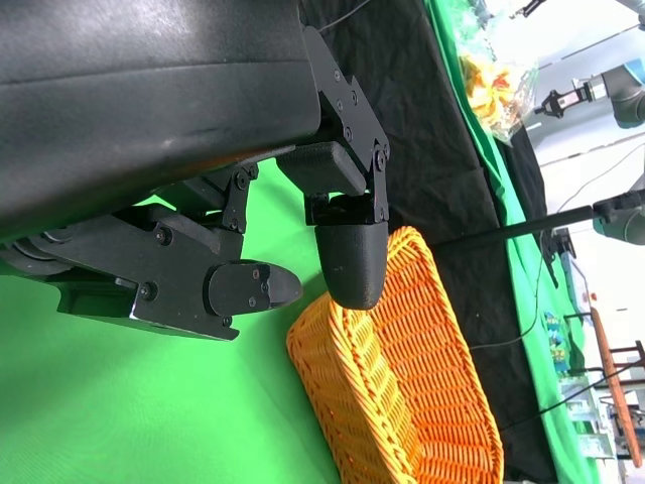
Q: which one is more distant point (617, 134) or point (530, 410)
Tell me briefly.
A: point (617, 134)
Q: Which is further off, point (433, 47) or point (572, 199)? Answer in a sentence.
A: Point (572, 199) sits farther back.
Q: I want to know how far point (567, 212) is from the camera. No need to be exact. Answer in a sentence.
A: That's 67 centimeters.
Q: Where along the depth axis is point (537, 440), counting from the camera? No need to be exact. Tell me briefly.
A: Approximately 83 centimeters.
